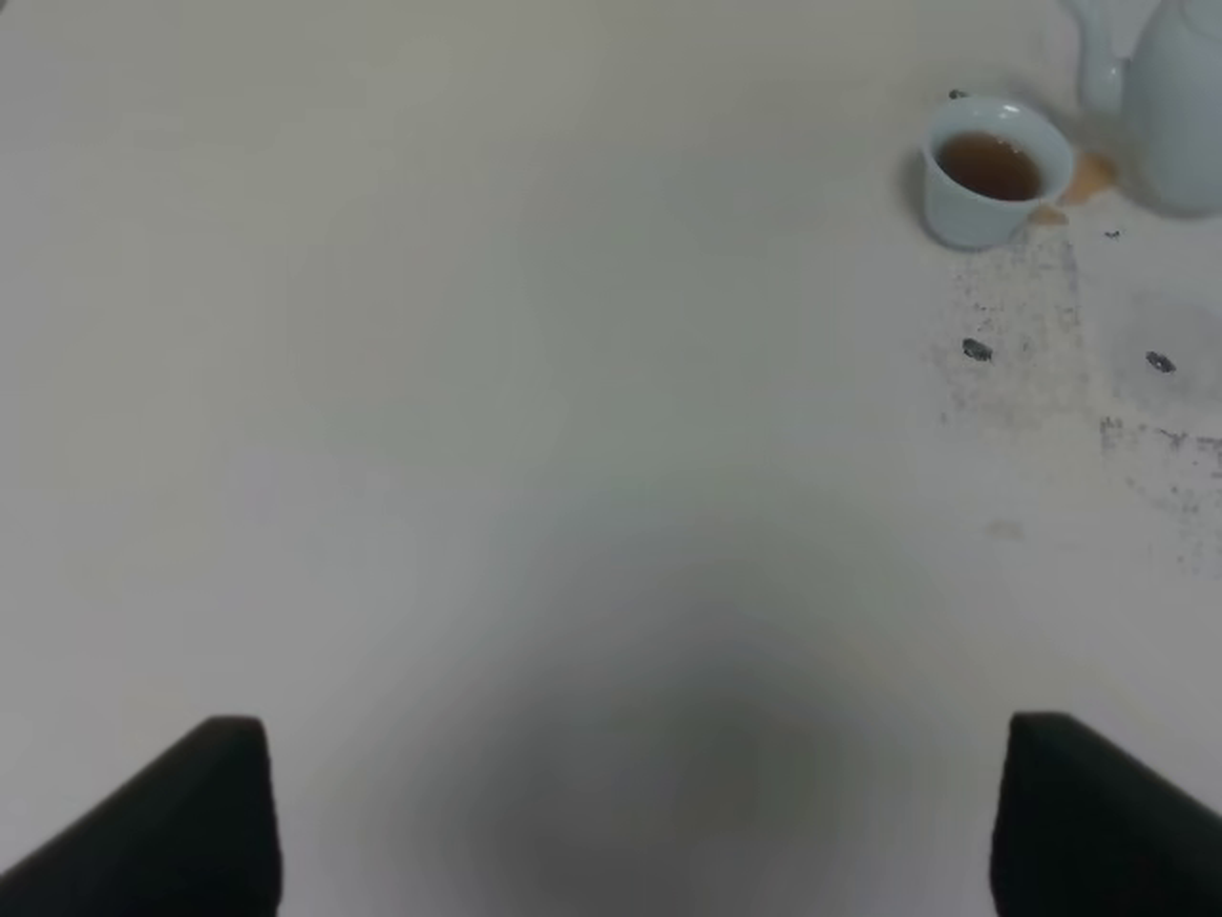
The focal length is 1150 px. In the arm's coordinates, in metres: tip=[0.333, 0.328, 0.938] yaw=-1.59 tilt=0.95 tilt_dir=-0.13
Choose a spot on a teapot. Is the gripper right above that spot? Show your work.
Teapot: pixel (1169, 107)
Where the gripper would land: below the image
Gap right in the image ≈ 0.246 m
Gap up in the image ≈ 0.320 m
Image right, in the arm's axes = (cos(yaw), sin(yaw)) = (cos(-1.59), sin(-1.59)) = (-0.019, -1.000)
Image up, in the arm's axes = (-sin(yaw), cos(yaw)) = (1.000, -0.019)
Move = gap right × image right + gap up × image up = 0.246 × (-0.019, -1.000) + 0.320 × (1.000, -0.019) = (0.315, -0.252) m
Goal = tip + move = (0.333, 0.328) + (0.315, -0.252) = (0.648, 0.076) m
Distance to move = √(0.315² + (-0.252)²) = 0.403 m
Lined up (within 0.02 m)? 0.403 ≥ 0.02, so no
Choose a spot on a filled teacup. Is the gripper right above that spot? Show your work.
Filled teacup: pixel (993, 169)
Where the gripper would land: below the image
Gap right in the image ≈ 0.182 m
Gap up in the image ≈ 0.306 m
Image right, in the arm's axes = (cos(yaw), sin(yaw)) = (cos(-1.59), sin(-1.59)) = (-0.019, -1.000)
Image up, in the arm's axes = (-sin(yaw), cos(yaw)) = (1.000, -0.019)
Move = gap right × image right + gap up × image up = 0.182 × (-0.019, -1.000) + 0.306 × (1.000, -0.019) = (0.303, -0.188) m
Goal = tip + move = (0.333, 0.328) + (0.303, -0.188) = (0.636, 0.140) m
Distance to move = √(0.303² + (-0.188)²) = 0.357 m
Lined up (within 0.02 m)? 0.357 ≥ 0.02, so no
